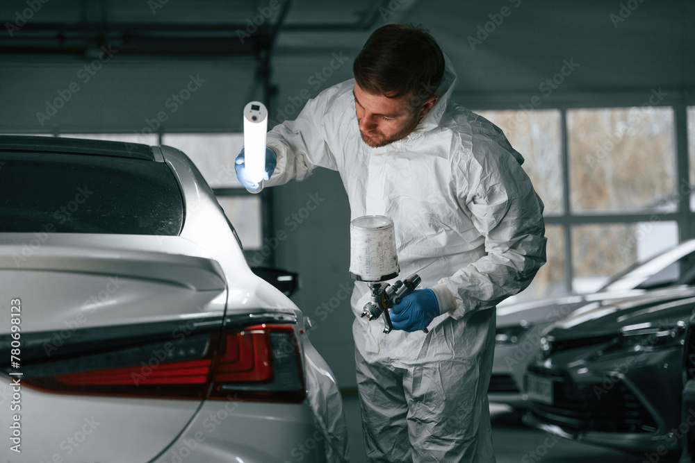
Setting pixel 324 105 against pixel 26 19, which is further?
pixel 26 19

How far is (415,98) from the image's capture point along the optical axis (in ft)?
5.05

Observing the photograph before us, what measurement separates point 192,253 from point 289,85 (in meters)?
4.92

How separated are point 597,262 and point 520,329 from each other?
277 cm

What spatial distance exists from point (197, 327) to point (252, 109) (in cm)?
57

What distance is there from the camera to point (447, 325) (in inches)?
64.6

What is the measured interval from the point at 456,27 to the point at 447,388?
503 centimetres

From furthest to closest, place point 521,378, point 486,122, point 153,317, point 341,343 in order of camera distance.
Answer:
1. point 341,343
2. point 521,378
3. point 486,122
4. point 153,317

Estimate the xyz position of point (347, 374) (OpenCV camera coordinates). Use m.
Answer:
(0.00, 1.28, 5.68)

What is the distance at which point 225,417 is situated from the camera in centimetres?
100

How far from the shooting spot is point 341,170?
1.85 metres

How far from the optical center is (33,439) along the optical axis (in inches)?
35.0

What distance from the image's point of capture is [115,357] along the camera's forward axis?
0.95 m

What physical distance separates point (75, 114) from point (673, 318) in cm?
500

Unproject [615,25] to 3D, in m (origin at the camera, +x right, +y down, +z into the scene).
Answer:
(2.57, -1.98, 6.10)

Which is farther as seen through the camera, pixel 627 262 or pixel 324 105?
pixel 627 262

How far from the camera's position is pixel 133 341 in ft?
3.14

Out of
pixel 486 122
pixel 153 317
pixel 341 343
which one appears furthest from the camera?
pixel 341 343

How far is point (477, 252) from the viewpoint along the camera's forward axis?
1.70 metres

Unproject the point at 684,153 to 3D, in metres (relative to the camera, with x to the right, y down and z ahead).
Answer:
(3.25, -0.76, 6.13)

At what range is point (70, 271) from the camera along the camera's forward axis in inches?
36.9

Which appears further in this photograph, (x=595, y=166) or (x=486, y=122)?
(x=595, y=166)

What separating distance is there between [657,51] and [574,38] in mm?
828
